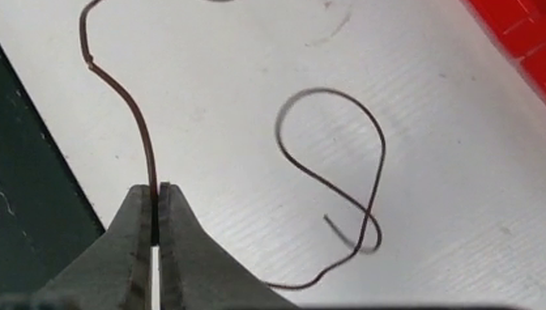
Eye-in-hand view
Please tell me the depth of the spot at pixel [111, 35] as seen from the camera. 42.7 centimeters
Which of the two, the spot at pixel [195, 253] or the spot at pixel [453, 153], is further from the camera? The spot at pixel [453, 153]
For this image, determine the depth of the spot at pixel [85, 246]. 43.8 centimeters
Determine whether the spot at pixel [259, 249] is positioned at a distance of less than 20 centimeters from the camera. No
Tell me the distance from the viewpoint to the spot at pixel [239, 134]. 40.5 centimeters
